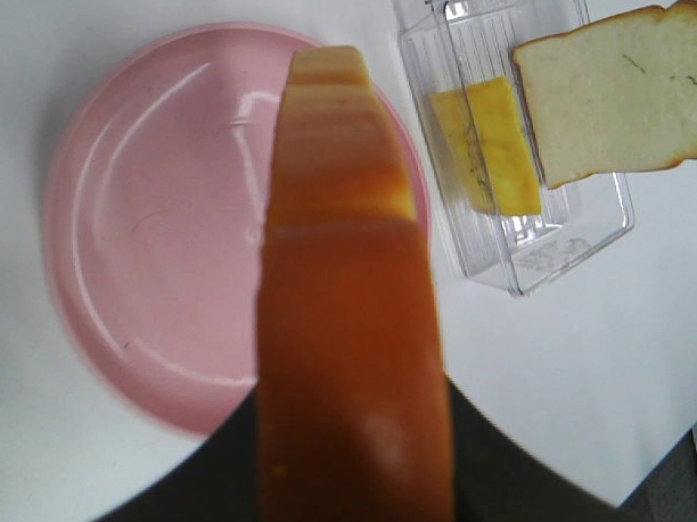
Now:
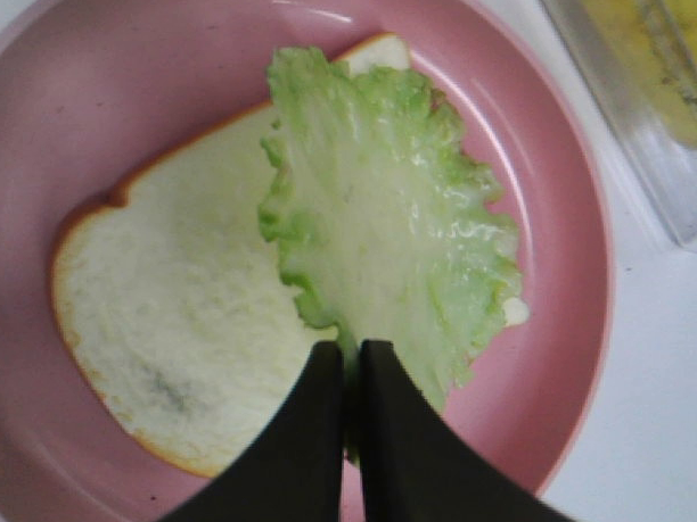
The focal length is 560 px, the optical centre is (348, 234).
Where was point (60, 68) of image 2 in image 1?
[162, 64]
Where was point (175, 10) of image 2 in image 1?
[229, 54]
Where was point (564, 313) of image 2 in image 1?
hidden
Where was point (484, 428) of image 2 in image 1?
hidden
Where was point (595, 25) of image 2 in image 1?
[442, 134]
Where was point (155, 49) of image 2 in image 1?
[211, 70]
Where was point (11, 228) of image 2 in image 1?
[105, 142]
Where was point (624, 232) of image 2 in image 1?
[439, 259]
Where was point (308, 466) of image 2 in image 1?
on the gripper
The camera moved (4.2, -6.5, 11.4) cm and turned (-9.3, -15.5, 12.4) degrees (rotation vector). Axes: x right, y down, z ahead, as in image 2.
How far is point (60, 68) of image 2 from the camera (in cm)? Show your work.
Same point in image 1: (162, 64)
Lens distortion: small
Corrected for the turn = (162, 64) rotated by (9.3, 15.5, -12.4) degrees = (272, 2)
Disparity in x = 272 − 60 = 212 px
Pixels from centre = 272 − 348 = -76 px
Depth = (focal length × move right − pixels from centre × move ahead) / disparity = (560 × 4.2 − (-76) × 11.4) / 212 = (2352 − (-866.4)) / 212 = 3218.4 / 212 = 15.2 cm
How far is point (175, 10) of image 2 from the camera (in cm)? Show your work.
Same point in image 1: (229, 54)
Lens distortion: small
Corrected for the turn = (229, 54) rotated by (9.3, 15.5, -12.4) degrees = (332, -30)
Disparity in x = 332 − 175 = 157 px
Pixels from centre = 332 − 348 = -16 px
Depth = (focal length × move right − pixels from centre × move ahead) / disparity = (560 × 4.2 − (-16) × 11.4) / 157 = (2352 − (-182.4)) / 157 = 2534.4 / 157 = 16.1 cm
